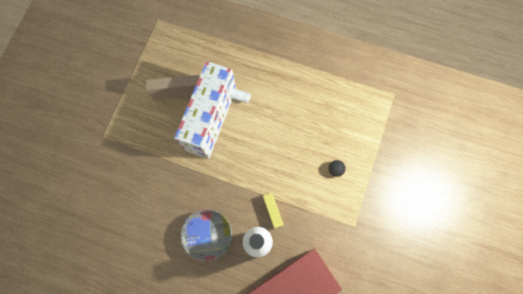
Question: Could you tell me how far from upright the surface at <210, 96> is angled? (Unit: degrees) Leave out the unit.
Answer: 90

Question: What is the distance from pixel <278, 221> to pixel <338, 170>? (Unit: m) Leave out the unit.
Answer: 0.178

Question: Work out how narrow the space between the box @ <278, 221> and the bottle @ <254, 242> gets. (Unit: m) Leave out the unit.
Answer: 0.017

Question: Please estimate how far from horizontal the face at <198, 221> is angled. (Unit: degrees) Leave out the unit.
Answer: 0

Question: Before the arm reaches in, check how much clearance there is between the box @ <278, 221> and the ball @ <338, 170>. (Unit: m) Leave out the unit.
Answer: 0.141

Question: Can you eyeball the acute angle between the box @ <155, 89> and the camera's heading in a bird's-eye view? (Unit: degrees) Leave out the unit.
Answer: 90

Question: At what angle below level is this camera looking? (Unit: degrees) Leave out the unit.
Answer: 76

